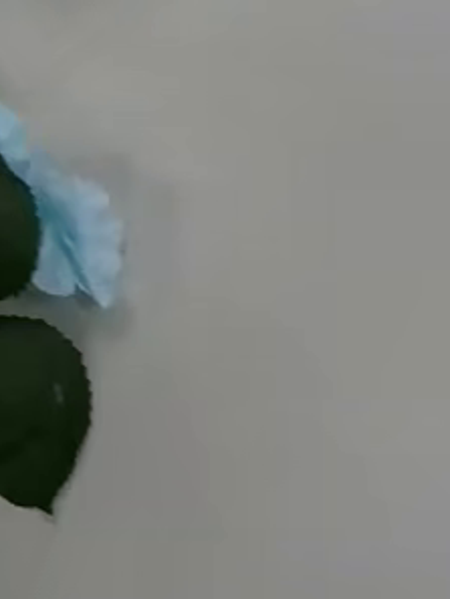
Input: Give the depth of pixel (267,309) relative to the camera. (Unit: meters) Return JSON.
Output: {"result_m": 0.406}
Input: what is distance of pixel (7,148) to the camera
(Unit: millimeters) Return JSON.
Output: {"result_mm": 384}
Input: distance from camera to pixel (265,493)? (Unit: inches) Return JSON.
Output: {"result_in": 14.8}
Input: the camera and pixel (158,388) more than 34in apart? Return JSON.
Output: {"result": false}
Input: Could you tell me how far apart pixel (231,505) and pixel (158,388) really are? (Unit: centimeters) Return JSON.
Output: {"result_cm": 6.7}
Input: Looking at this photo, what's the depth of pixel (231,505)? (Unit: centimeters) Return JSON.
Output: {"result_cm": 37.5}
